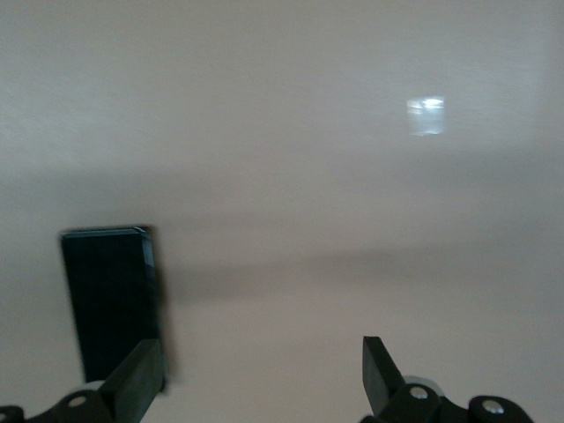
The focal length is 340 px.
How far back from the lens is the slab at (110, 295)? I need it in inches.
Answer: 11.4 in.
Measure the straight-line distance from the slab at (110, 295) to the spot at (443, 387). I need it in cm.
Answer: 32.8 cm.
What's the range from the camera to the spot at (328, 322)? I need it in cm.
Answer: 31.6 cm.
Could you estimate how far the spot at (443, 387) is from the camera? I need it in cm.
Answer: 33.8 cm.
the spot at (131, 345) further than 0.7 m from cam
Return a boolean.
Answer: False
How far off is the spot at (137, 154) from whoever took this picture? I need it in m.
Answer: 0.277 m.
